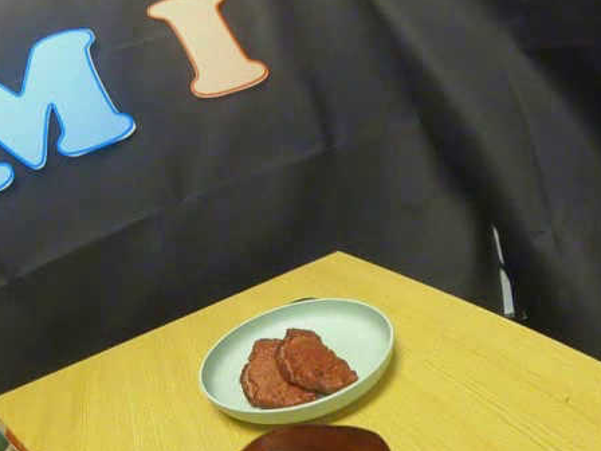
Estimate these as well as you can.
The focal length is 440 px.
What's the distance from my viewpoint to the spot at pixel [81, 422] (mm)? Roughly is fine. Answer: 392 mm
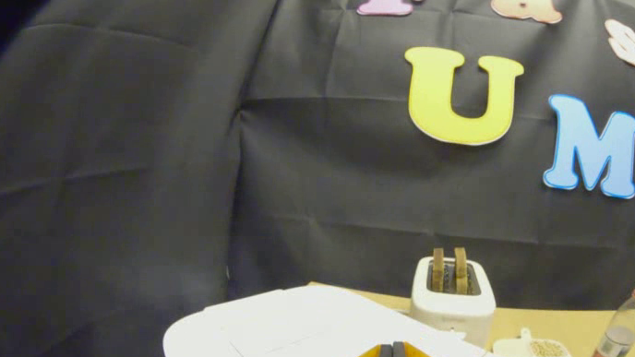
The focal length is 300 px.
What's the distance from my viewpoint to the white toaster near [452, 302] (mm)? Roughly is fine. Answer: 373 mm
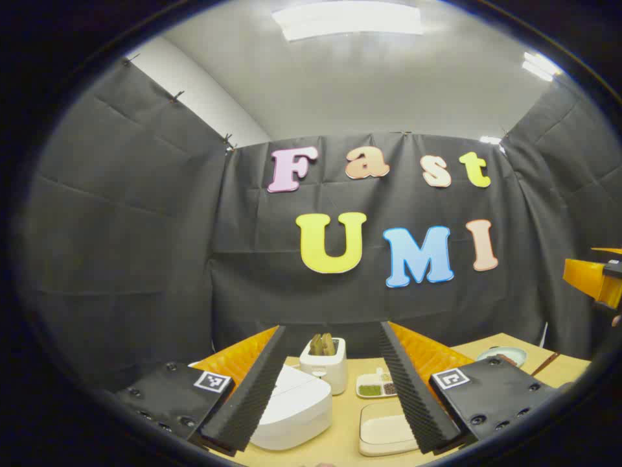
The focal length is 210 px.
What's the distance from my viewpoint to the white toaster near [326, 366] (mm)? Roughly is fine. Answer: 487 mm
